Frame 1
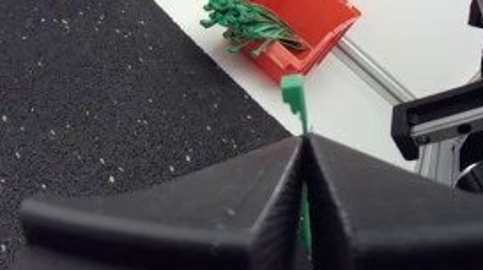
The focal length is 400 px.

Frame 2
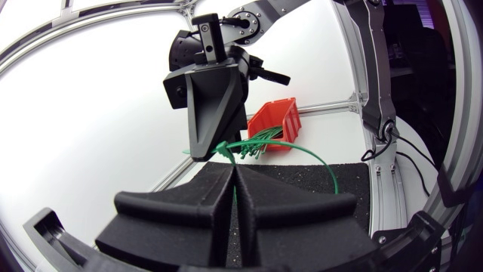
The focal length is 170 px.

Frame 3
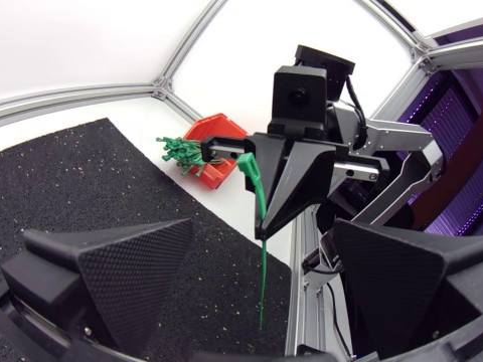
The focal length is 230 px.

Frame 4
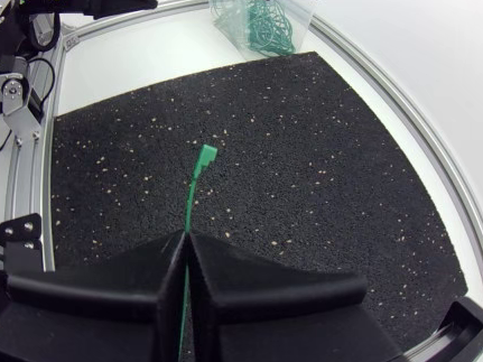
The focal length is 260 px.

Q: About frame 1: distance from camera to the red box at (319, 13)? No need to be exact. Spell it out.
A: Seventy-one centimetres.
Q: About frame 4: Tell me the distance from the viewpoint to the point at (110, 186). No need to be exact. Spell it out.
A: Thirty-three centimetres.
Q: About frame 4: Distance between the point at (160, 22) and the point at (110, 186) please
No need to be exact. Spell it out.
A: Fifty-three centimetres.
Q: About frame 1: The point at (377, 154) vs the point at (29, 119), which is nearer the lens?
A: The point at (29, 119).
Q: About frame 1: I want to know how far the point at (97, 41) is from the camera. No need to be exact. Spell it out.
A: Forty-five centimetres.
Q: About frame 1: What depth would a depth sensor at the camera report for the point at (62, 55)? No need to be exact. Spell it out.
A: Forty centimetres.
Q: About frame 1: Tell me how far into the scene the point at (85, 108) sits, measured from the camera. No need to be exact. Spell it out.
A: Thirty-eight centimetres.
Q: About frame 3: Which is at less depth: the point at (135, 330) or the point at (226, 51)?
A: The point at (135, 330).
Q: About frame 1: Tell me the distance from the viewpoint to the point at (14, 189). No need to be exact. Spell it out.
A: Twenty-eight centimetres.
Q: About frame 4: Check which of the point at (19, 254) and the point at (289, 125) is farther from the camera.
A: The point at (289, 125).
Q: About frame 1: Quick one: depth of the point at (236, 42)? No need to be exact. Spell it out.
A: Fifty-two centimetres.
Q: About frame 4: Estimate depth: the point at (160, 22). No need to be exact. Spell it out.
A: Sixty centimetres.
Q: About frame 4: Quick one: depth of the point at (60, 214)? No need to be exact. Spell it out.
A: Thirty centimetres.
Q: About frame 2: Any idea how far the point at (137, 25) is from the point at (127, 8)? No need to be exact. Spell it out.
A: Ten centimetres.
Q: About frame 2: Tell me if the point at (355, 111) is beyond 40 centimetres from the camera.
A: Yes.
